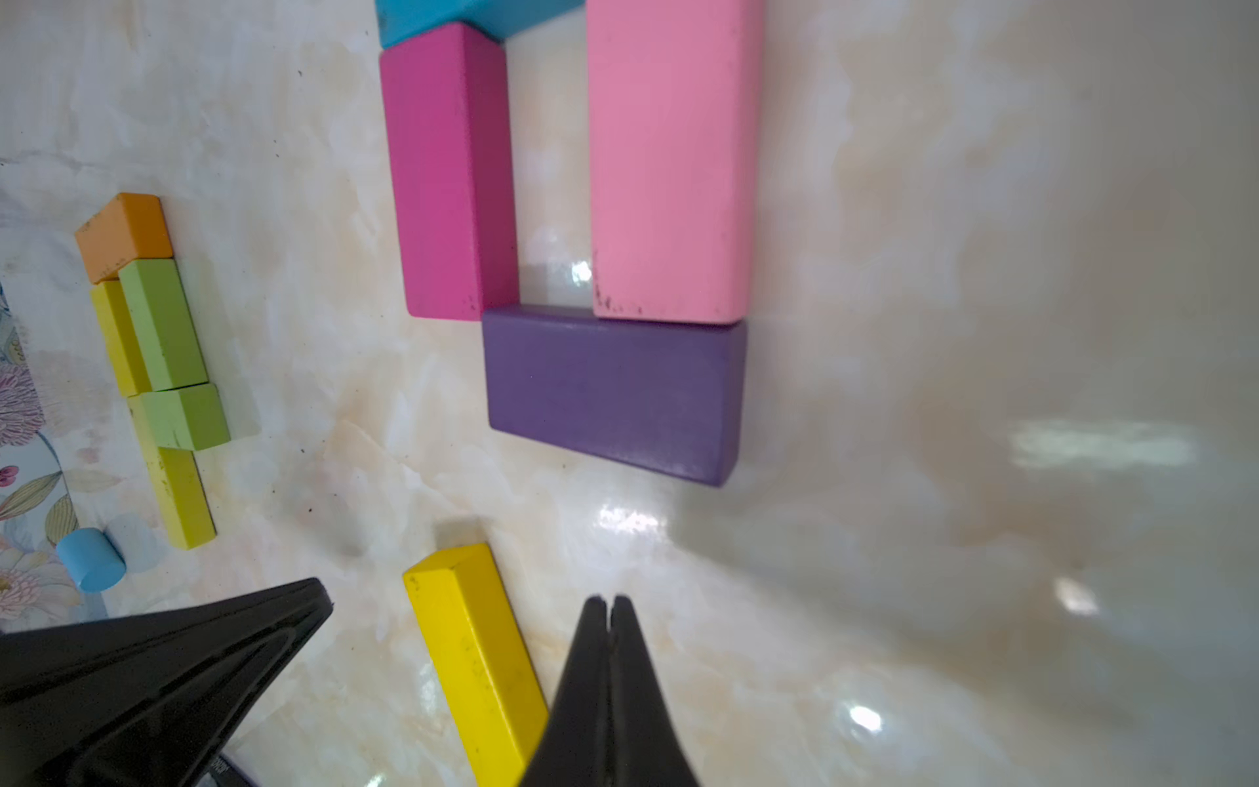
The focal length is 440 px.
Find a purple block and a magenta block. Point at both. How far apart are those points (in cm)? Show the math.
Purple block: pixel (612, 392), depth ≈ 9.3 cm
Magenta block: pixel (446, 178), depth ≈ 10.3 cm
Difference across the image ≈ 6.0 cm
Depth difference = 10.3 - 9.3 = 1.0 cm
Distance = √(difference across the image² + depth difference²) = √(6.0² + 1.0²) = 6.1 cm
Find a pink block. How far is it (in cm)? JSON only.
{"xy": [670, 157], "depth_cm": 7.6}
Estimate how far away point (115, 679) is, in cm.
12.0
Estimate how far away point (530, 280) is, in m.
0.115
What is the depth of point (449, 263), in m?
0.108
